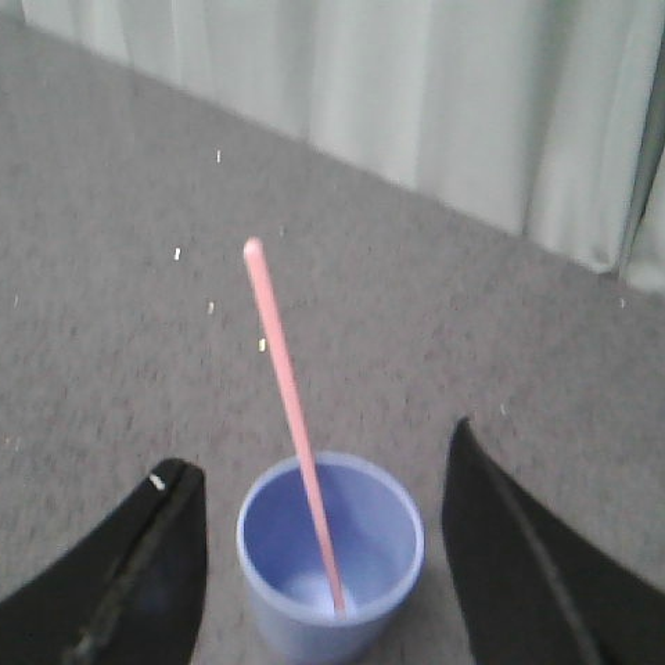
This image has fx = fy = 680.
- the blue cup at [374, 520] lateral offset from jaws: 1 inch right
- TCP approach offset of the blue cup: 7 inches
